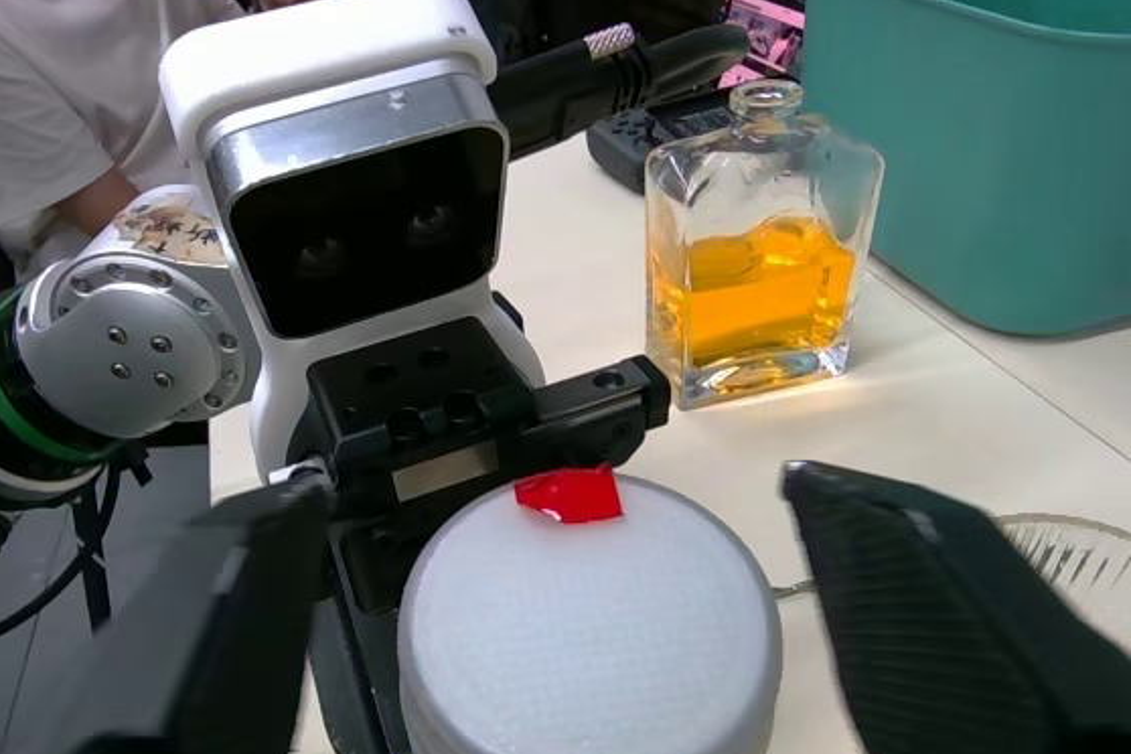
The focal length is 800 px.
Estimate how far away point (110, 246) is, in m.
0.215
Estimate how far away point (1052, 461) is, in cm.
34.2
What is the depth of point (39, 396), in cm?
23.4
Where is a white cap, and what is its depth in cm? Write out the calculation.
Position in the image: (592, 665)
Edges: (404, 701), (778, 674)
Span in the image = sqrt((778 - 404)^2 + (701 - 674)^2) = 375 px
True span ≈ 4.0 cm
Depth = focal length * true span / span in the image = 800 * 4.0 / 375 = 8.5 cm
